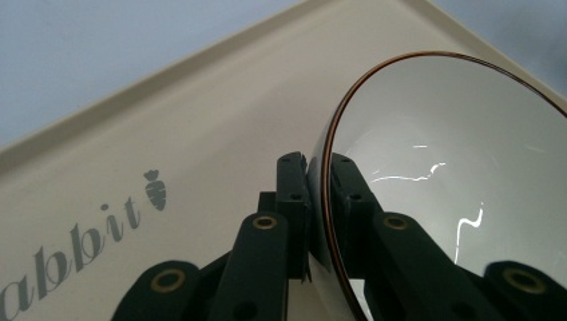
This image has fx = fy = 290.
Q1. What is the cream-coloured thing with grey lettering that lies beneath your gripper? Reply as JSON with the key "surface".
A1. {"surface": "tray"}

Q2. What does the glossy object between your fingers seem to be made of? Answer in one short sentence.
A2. It seems to be made of a glazed ceramic.

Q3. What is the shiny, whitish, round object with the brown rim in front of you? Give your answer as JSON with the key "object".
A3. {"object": "bowl"}

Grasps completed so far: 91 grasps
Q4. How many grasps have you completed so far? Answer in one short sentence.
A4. I have completed 91 grasps so far.

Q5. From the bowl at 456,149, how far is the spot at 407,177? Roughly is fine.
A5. around 0.02 m

